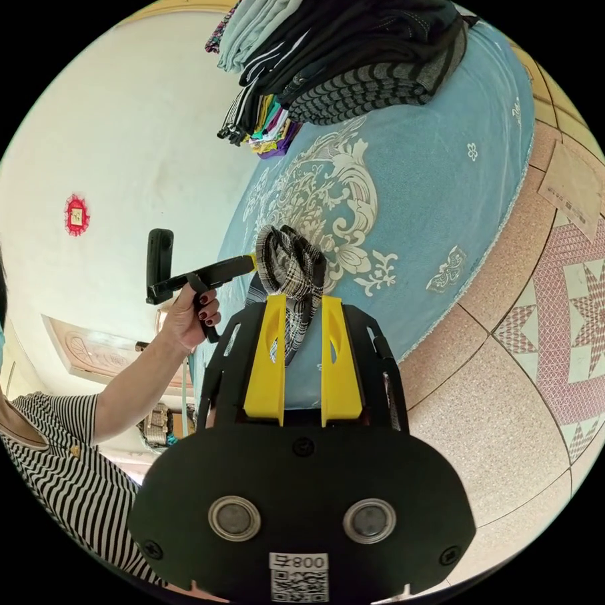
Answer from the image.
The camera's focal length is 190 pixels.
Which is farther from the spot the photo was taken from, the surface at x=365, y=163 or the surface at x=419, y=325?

surface at x=419, y=325

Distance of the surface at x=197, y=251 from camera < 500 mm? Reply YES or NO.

NO

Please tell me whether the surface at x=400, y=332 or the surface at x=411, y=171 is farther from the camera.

surface at x=400, y=332

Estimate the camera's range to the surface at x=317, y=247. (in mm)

227

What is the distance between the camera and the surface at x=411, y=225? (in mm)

178

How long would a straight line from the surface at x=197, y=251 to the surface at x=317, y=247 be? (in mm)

1068

